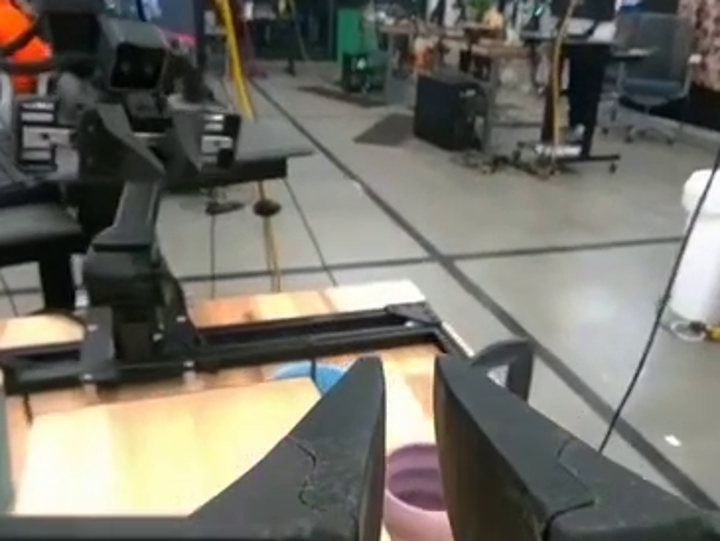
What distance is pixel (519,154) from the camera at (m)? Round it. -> 4.8 m
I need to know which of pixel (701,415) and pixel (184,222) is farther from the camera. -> Pixel (184,222)
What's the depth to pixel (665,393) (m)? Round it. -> 2.3 m
